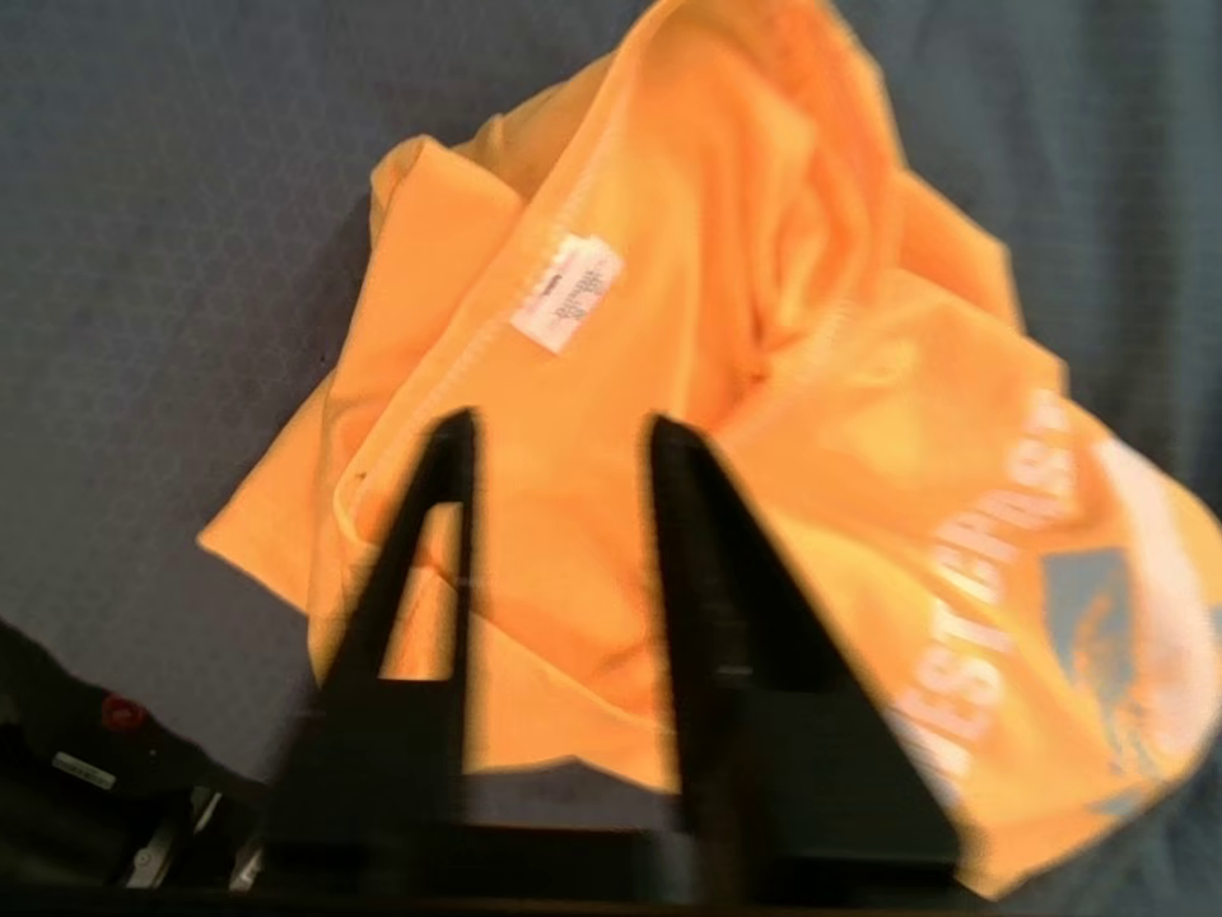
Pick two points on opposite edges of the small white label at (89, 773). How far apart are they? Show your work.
True span ~ 4.4 cm
Edges: (54, 757), (113, 784)
Span in the image = sqrt((113 - 54)**2 + (784 - 757)**2) = 65 px
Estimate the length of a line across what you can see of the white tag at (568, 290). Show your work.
True span ~ 2.8 cm
Edges: (536, 340), (601, 240)
Span in the image = sqrt((601 - 536)**2 + (340 - 240)**2) = 119 px
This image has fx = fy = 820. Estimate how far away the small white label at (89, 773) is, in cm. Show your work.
Distance from the camera = focal length * true span / span in the image = 820 * 4.4 / 65 = 55.5 cm
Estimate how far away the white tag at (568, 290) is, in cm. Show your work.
Distance from the camera = focal length * true span / span in the image = 820 * 2.8 / 119 = 19.3 cm
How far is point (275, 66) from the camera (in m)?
0.222
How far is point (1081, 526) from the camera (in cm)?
23.8
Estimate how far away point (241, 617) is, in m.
0.240
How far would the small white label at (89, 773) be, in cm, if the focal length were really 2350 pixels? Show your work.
Distance from the camera = focal length * true span / span in the image = 2350 * 4.4 / 65 = 159.1 cm
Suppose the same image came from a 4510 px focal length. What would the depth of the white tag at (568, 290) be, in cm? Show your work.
Distance from the camera = focal length * true span / span in the image = 4510 * 2.8 / 119 = 106.1 cm
